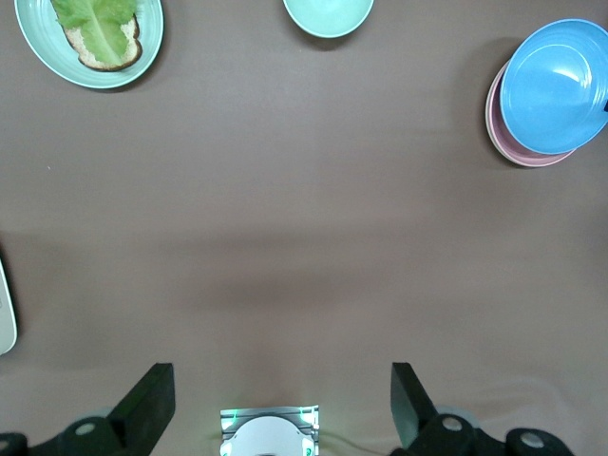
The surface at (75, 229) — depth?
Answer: Close to 62 centimeters.
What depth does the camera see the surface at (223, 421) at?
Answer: The camera is 73 centimeters from the surface at (223, 421).
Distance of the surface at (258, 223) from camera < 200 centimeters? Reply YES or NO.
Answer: YES
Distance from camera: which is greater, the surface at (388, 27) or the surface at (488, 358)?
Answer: I think the surface at (488, 358).
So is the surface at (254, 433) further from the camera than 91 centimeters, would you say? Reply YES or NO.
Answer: NO
